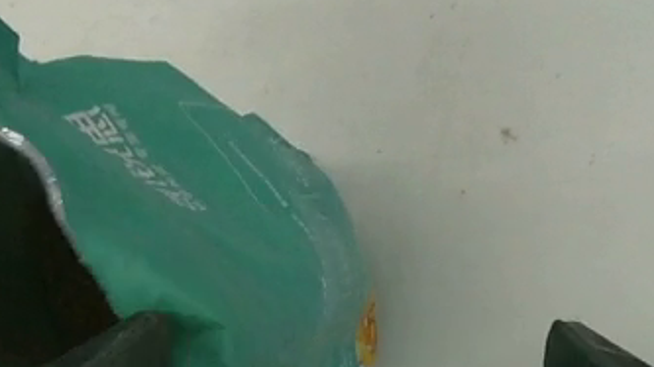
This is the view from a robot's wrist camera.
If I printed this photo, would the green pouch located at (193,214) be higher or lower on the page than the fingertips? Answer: higher
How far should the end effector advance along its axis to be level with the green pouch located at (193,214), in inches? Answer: 1.7 inches
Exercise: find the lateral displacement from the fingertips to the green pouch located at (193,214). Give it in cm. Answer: 4.1 centimeters left
